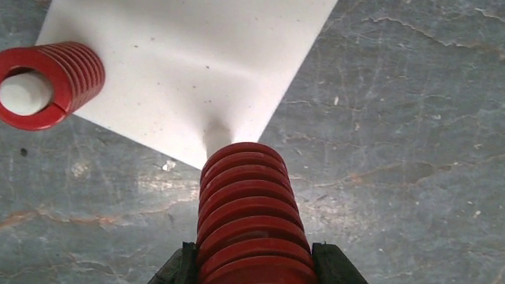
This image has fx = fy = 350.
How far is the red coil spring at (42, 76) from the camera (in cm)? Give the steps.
Actual size ≈ 2.9 cm
Opposite edges: (39, 46), (49, 126)
Size in the image = √((49 − 39)² + (126 − 46)²) = 81 px
Distance = focal length × actual size ÷ size in the image = 350 × 2.9 ÷ 81 = 12.5 cm
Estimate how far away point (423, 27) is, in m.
0.209
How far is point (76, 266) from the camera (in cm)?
22.9
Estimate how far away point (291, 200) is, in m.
0.107
